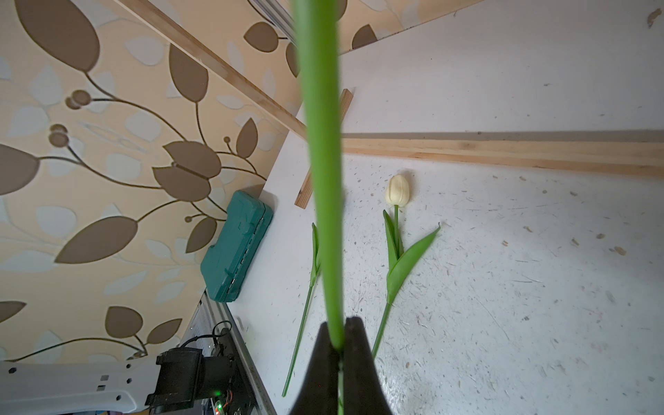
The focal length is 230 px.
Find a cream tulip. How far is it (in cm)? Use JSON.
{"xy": [397, 192], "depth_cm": 32.1}
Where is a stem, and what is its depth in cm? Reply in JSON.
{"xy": [301, 332], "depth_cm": 39.4}
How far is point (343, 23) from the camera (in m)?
0.562
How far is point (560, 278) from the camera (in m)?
0.207
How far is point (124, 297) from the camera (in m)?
0.603
